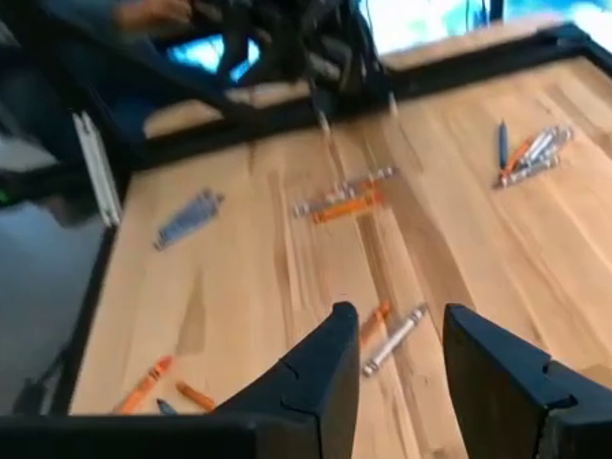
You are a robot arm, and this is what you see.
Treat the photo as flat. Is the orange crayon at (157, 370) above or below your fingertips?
below

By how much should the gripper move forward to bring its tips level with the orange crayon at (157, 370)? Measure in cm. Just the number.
26.2

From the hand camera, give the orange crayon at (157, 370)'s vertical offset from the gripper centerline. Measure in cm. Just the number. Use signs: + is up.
-20.9

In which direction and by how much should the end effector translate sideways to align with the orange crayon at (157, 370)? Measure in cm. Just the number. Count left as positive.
21.4

